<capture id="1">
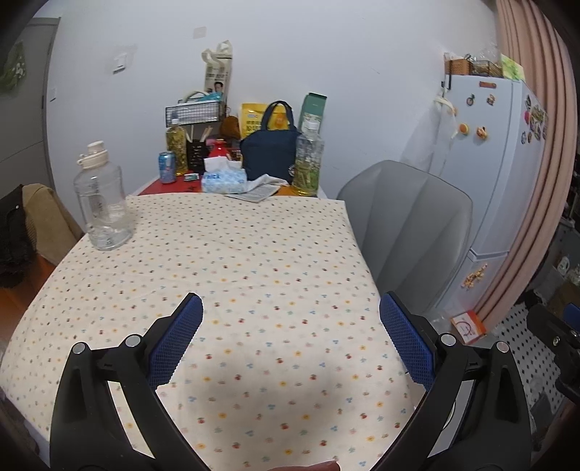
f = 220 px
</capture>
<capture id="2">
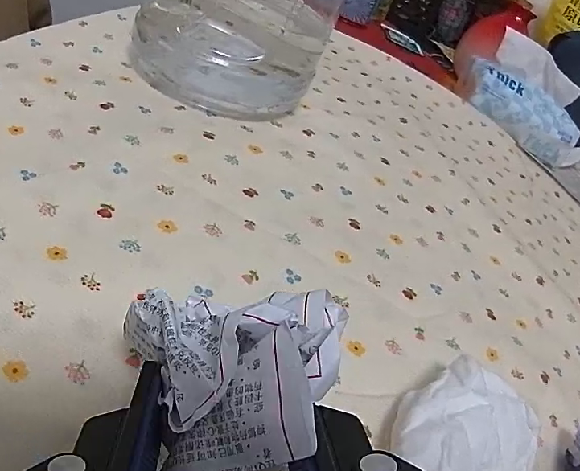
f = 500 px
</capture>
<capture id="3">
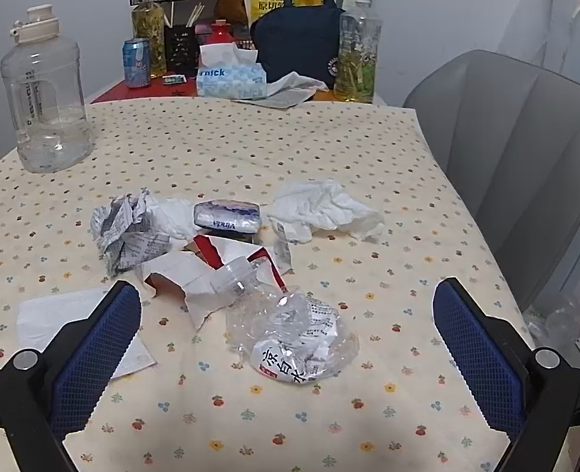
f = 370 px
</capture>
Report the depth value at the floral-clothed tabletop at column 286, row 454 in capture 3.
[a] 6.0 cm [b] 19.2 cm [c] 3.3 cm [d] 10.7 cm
[b] 19.2 cm
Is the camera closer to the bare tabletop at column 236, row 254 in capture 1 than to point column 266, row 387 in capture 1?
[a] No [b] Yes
[a] No
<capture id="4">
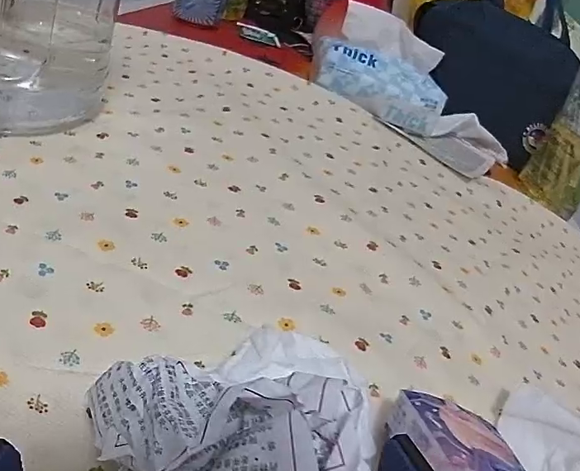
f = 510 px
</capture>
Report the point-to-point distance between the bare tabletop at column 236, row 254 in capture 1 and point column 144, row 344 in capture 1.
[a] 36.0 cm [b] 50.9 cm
[a] 36.0 cm
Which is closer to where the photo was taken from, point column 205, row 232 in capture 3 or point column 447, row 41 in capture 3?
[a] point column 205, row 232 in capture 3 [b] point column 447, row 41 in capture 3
[a] point column 205, row 232 in capture 3
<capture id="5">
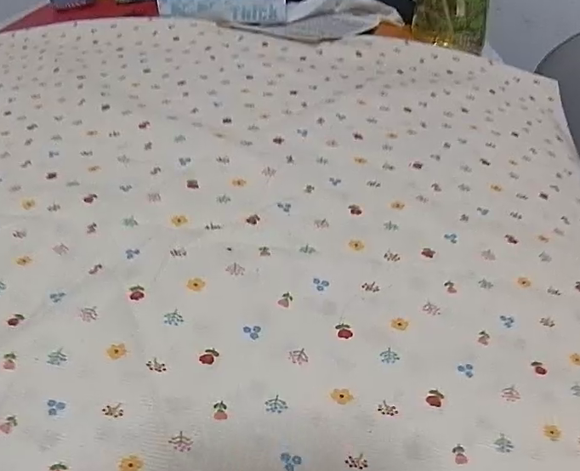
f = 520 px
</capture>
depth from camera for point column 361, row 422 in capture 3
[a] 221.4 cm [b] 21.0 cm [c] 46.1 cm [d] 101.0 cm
[b] 21.0 cm
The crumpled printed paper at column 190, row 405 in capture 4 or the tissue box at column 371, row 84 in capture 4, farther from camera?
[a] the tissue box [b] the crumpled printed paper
[a] the tissue box
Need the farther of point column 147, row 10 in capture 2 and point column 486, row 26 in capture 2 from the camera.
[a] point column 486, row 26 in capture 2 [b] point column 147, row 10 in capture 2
[a] point column 486, row 26 in capture 2
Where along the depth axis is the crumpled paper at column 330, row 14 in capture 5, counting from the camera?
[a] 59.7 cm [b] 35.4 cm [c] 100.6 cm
[a] 59.7 cm
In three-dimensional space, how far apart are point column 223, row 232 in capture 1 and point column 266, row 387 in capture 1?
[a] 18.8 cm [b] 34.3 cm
[b] 34.3 cm
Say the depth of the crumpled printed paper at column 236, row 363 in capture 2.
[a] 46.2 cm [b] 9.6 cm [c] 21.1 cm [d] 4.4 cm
[b] 9.6 cm
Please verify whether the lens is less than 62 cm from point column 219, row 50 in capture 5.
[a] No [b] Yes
[b] Yes
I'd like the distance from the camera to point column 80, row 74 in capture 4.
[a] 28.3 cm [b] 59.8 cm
[a] 28.3 cm
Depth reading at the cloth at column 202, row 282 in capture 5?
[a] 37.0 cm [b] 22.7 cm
[b] 22.7 cm
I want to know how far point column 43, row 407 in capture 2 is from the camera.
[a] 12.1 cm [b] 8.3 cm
[a] 12.1 cm
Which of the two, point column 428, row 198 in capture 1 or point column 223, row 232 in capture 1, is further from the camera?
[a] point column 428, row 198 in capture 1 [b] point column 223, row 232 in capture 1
[a] point column 428, row 198 in capture 1
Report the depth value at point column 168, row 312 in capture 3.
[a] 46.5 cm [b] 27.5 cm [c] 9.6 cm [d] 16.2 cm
[b] 27.5 cm
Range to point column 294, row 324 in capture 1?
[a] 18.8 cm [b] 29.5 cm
[b] 29.5 cm
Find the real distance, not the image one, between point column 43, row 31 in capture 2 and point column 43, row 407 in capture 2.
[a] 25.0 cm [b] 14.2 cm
[a] 25.0 cm
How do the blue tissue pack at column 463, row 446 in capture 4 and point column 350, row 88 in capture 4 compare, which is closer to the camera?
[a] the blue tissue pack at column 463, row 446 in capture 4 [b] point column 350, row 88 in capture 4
[a] the blue tissue pack at column 463, row 446 in capture 4
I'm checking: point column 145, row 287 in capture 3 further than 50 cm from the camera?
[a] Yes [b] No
[b] No
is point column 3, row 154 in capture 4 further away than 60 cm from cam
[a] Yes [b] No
[b] No
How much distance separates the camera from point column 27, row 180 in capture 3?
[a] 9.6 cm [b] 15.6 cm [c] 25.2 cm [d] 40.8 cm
[d] 40.8 cm
